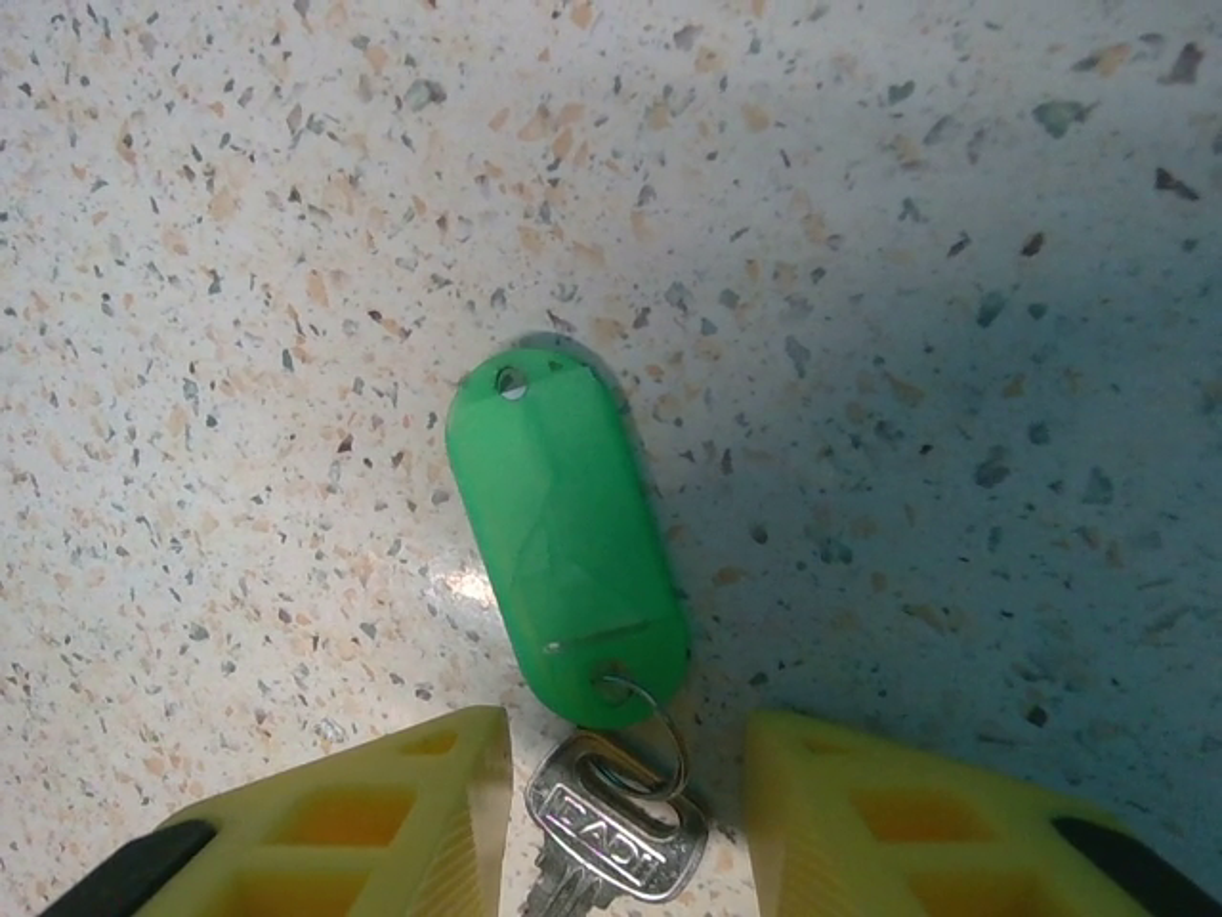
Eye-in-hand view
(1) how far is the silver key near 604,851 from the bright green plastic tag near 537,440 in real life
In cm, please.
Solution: 5.7
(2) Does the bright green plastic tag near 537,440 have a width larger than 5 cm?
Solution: no
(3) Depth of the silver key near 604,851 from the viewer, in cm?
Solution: 10.2
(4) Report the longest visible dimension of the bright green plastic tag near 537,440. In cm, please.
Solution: 4.9
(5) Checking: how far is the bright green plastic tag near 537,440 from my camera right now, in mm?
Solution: 91
